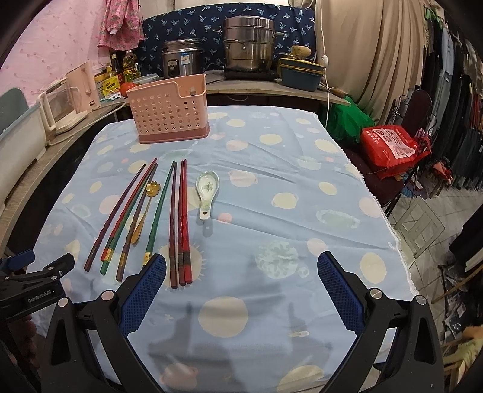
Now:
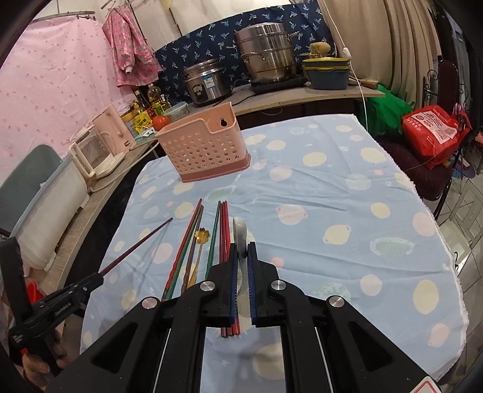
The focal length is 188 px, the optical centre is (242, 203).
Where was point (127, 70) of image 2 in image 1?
[112, 32]
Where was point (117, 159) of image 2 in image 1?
[80, 117]
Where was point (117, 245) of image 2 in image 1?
[66, 198]
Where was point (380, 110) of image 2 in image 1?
[342, 117]
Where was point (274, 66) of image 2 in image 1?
[251, 56]
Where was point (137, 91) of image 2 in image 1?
[114, 55]
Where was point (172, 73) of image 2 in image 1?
[152, 44]
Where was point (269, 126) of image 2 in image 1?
[232, 107]
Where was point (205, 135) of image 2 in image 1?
[173, 98]
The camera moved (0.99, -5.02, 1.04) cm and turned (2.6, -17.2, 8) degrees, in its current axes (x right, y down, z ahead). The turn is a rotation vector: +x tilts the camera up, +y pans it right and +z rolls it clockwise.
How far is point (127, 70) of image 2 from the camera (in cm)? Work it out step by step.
Same point in image 1: (112, 32)
Lens distortion: too large to triangulate
Depth ~ 77.7 cm
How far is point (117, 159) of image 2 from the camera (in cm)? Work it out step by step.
Same point in image 1: (80, 117)
Lens distortion: too large to triangulate
Depth ~ 62.6 cm
